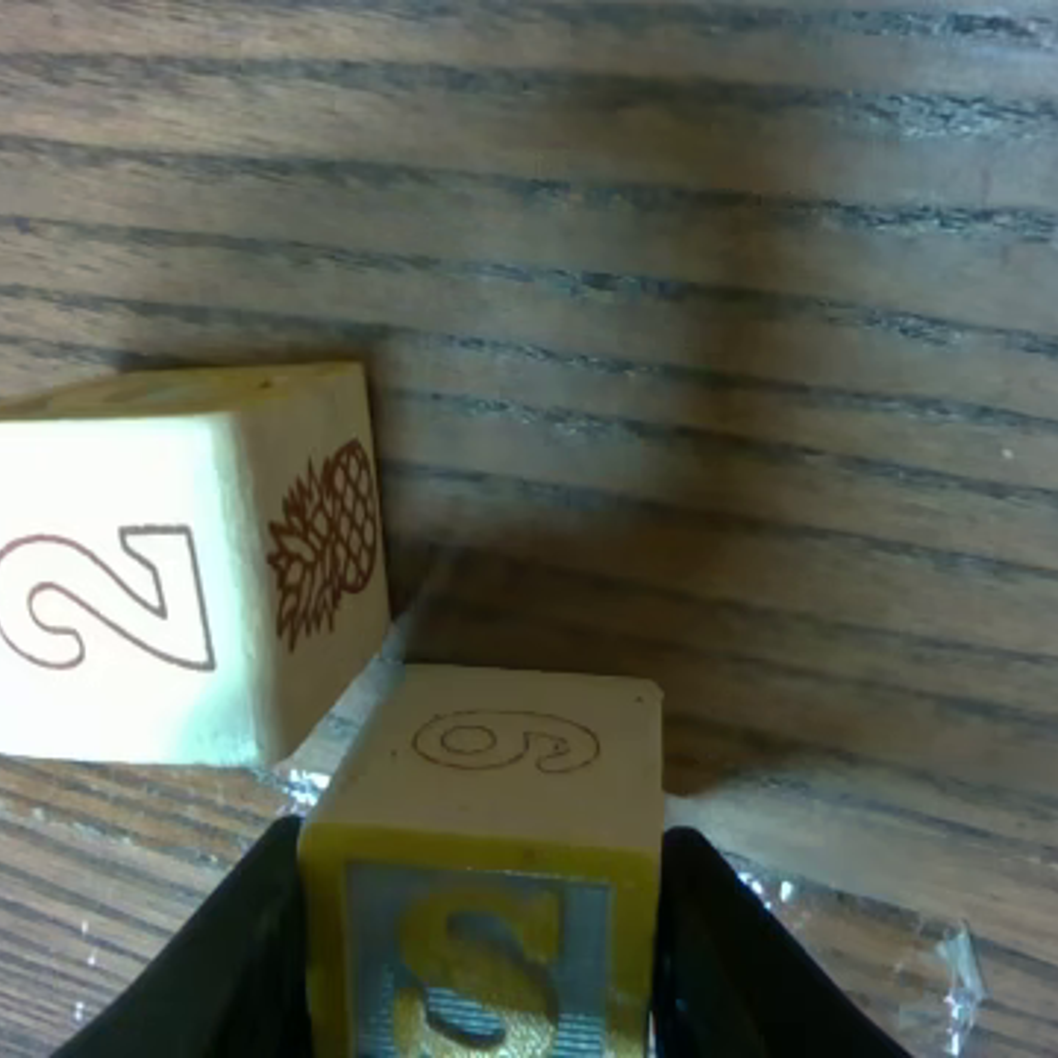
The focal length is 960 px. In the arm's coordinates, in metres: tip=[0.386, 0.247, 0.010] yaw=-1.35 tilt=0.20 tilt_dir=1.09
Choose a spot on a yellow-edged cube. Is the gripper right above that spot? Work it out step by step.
Yellow-edged cube: pixel (477, 853)
Spot straight below the gripper: (512, 875)
Error right in the picture ≈ 0.000 m
Error up in the picture ≈ 0.013 m
Picture right, in the arm's axes = (cos(yaw), sin(yaw)) = (cos(-1.35), sin(-1.35)) = (0.219, -0.976)
Picture up, in the arm's axes = (-sin(yaw), cos(yaw)) = (0.976, 0.219)
Move = error right * picture right + error up * picture up = 0.000 * (0.219, -0.976) + 0.013 * (0.976, 0.219) = (0.013, 0.003) m
New position = tip + move = (0.386, 0.247) + (0.013, 0.003) = (0.399, 0.250) m
Length of the move = sqrt(0.013^2 + 0.003^2) = 0.013 m
Lined up (within 0.02 m)? 0.013 < 0.02, so yes
